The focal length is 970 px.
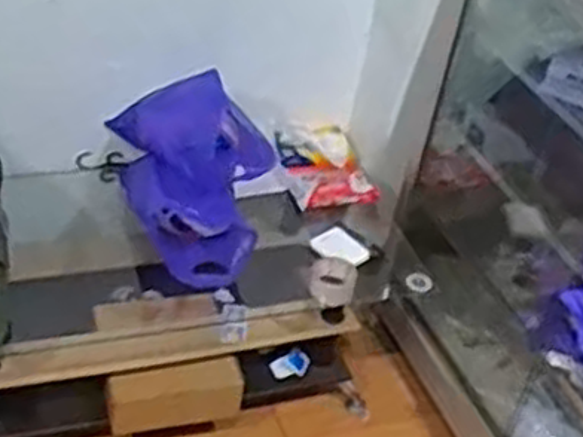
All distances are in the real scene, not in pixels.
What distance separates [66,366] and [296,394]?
0.538 m

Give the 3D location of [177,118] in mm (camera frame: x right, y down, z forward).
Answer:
(-219, -193, 1858)

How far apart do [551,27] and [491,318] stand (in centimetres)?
66.7

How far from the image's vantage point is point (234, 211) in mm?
1821

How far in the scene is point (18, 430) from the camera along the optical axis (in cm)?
183.7

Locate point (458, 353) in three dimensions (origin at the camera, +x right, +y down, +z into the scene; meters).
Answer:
(0.365, 0.293, 2.131)

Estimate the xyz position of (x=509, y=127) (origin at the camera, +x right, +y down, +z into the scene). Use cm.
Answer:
(51.0, -21.5, 228.3)

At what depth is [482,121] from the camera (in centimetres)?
227.7

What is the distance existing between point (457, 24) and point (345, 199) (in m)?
0.421

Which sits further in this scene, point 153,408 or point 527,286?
point 527,286

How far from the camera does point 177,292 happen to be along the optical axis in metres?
2.051

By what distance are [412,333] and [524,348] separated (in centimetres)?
25.5

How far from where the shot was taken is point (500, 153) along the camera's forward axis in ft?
7.652

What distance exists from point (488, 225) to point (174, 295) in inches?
28.62

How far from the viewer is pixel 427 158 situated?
7.085ft

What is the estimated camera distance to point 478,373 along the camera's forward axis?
2.076 metres

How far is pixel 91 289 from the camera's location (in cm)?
203.4

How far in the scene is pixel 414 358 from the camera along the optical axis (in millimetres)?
2176

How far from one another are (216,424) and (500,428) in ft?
1.878
